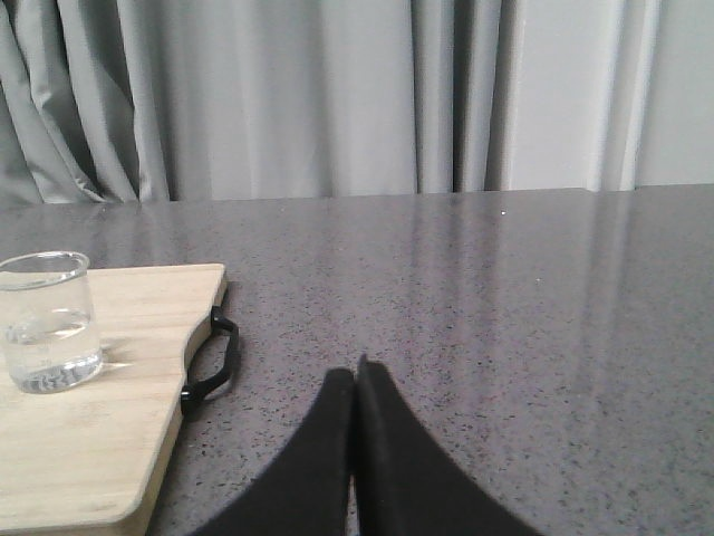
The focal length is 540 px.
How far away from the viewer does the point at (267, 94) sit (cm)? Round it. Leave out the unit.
72

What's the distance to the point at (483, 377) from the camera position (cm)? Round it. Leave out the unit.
32

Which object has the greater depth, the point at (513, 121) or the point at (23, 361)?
point at (513, 121)

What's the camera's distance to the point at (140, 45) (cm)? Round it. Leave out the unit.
69

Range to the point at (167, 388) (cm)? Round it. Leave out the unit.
28

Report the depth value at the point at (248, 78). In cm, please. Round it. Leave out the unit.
71

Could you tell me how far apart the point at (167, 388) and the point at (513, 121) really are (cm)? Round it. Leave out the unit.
62

